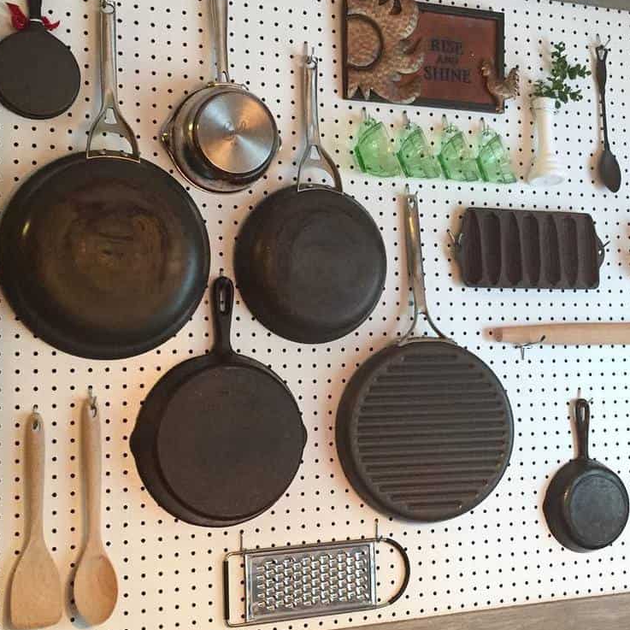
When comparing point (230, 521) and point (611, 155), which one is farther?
point (611, 155)

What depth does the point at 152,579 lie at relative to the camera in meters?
1.33

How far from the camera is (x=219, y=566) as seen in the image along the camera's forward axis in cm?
136

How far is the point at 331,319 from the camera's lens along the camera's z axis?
1.41m

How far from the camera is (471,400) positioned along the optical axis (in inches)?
58.9

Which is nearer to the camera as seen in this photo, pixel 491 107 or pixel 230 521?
pixel 230 521

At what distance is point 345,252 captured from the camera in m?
1.43

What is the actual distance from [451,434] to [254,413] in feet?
1.12

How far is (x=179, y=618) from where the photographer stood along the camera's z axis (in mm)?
1337

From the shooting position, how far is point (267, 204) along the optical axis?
1415 millimetres

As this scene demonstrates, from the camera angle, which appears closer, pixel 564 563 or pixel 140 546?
pixel 140 546

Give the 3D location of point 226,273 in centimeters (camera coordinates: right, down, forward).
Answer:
(-14, -7, 140)

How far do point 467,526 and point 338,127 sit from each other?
702 mm

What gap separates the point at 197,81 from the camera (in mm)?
1410

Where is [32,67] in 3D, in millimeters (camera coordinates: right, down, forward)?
(-407, -357, 1309)

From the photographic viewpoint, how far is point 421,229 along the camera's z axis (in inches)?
60.2

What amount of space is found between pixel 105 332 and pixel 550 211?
818 mm

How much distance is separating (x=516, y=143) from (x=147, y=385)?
78 cm

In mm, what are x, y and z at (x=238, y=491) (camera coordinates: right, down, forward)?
(-114, 264, 1345)

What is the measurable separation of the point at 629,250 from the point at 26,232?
42.1 inches

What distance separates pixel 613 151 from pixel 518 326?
0.40m
